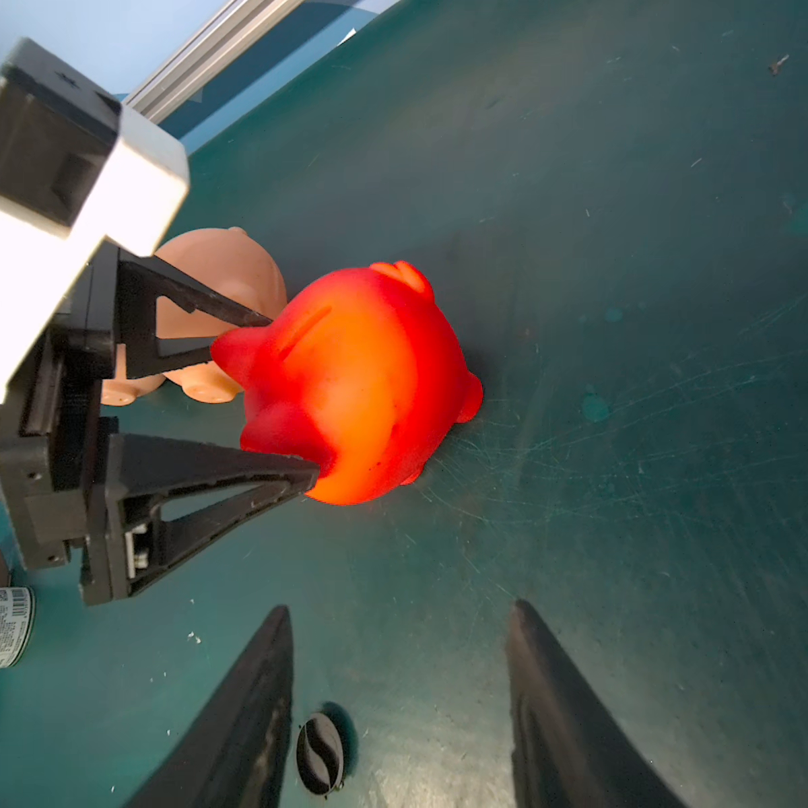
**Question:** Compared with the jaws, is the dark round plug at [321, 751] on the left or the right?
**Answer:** Left.

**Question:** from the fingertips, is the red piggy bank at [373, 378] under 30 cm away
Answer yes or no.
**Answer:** Yes.

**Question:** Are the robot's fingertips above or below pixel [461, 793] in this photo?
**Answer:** Above.

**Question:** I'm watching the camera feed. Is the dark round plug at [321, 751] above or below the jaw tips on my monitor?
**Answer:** Below.

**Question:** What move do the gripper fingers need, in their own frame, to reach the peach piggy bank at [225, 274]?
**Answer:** Left: 11.5 cm; up: 0.9 cm; forward: 24.6 cm.

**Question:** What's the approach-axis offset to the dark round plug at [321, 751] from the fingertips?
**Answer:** 7.5 cm.

